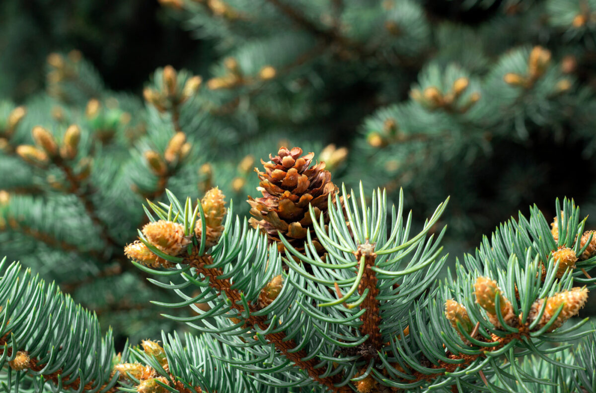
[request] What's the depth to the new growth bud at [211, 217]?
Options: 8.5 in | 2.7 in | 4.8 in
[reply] 8.5 in
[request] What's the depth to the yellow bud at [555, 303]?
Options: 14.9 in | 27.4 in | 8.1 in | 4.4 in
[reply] 8.1 in
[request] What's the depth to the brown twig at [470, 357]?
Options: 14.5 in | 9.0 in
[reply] 9.0 in
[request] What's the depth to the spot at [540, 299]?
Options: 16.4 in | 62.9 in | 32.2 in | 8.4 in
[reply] 8.4 in
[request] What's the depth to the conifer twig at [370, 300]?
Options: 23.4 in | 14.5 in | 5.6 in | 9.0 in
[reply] 9.0 in
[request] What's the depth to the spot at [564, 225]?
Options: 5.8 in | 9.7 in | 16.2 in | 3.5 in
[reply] 9.7 in
